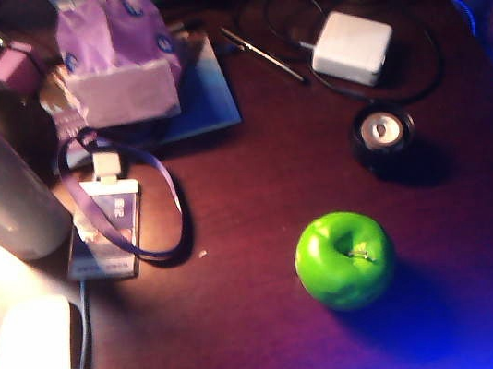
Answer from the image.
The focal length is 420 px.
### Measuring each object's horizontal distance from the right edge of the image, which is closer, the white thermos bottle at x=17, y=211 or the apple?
the apple

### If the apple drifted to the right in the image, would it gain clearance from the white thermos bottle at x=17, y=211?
yes

